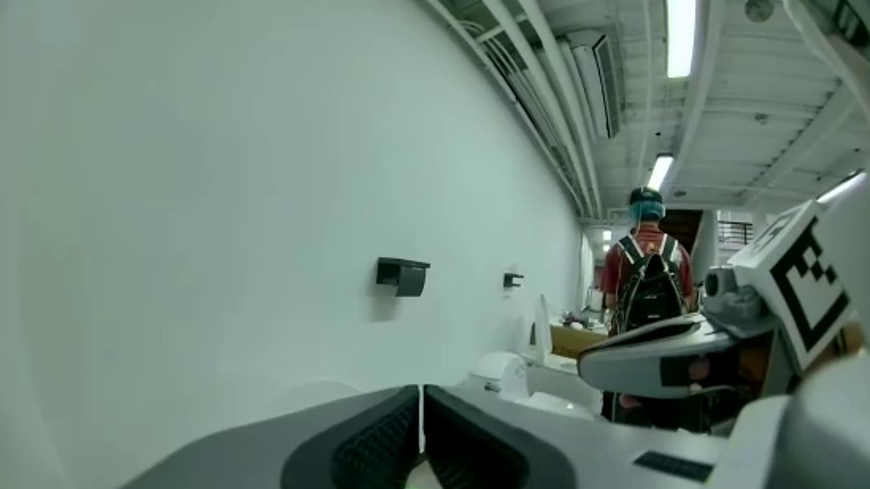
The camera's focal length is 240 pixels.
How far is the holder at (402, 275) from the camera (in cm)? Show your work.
Real size ~ 18.1 cm
Edges: (375, 273), (425, 281)
Size in the image = sqrt((425 - 375)**2 + (281 - 273)**2) = 51 px
Distance = focal length * real size / size in the image = 240 * 18.1 / 51 = 85.2 cm
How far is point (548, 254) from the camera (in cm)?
252.8
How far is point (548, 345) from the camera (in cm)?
172.9
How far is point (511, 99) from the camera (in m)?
1.512
